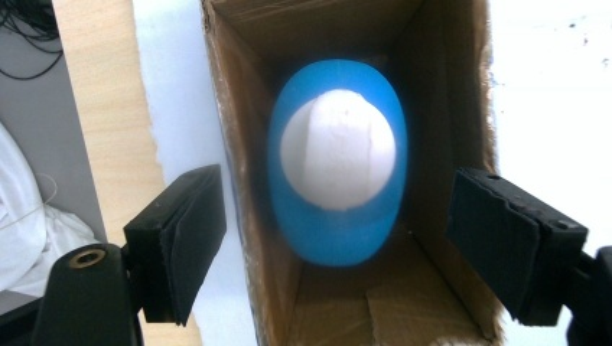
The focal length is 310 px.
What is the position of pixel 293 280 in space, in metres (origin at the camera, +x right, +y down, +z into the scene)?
(-0.007, 0.059, 0.171)

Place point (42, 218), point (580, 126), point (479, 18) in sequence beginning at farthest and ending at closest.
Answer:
point (42, 218), point (580, 126), point (479, 18)

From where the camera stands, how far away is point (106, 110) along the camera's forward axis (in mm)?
312

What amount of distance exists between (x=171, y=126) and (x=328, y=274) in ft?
0.680

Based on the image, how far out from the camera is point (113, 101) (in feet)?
1.016

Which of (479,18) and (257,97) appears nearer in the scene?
(479,18)

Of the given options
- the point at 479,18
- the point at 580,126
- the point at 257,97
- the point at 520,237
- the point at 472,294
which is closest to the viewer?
the point at 520,237

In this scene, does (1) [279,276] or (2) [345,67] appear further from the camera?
(1) [279,276]

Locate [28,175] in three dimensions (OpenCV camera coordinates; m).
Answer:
(-0.908, 0.006, 1.014)

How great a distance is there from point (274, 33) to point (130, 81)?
21.6cm

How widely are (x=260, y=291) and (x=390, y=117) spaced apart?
0.085 metres

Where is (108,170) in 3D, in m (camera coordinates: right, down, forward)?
(-0.203, -0.003, 0.320)

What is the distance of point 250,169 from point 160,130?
205 millimetres

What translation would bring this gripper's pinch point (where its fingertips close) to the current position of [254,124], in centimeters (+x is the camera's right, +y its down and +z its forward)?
(-3.4, -3.0, 3.4)

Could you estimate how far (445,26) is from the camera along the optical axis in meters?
0.131

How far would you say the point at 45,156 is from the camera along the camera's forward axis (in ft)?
3.353

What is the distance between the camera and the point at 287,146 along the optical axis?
87 millimetres

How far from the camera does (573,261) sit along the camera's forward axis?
0.064 meters

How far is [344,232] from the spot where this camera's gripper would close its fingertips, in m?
0.016

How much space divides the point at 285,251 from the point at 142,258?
10.3 centimetres

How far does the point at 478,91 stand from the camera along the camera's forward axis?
0.112 meters

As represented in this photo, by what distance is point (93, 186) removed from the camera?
1.022m

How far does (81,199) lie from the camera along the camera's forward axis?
103.1cm

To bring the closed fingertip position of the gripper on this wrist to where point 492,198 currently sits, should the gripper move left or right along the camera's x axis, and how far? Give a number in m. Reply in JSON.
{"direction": "right", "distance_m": 0.037}

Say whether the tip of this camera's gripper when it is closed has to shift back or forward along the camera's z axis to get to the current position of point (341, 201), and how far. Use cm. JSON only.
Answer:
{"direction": "back", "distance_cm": 2.3}

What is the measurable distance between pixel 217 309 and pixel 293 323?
181 mm

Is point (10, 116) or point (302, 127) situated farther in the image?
point (10, 116)
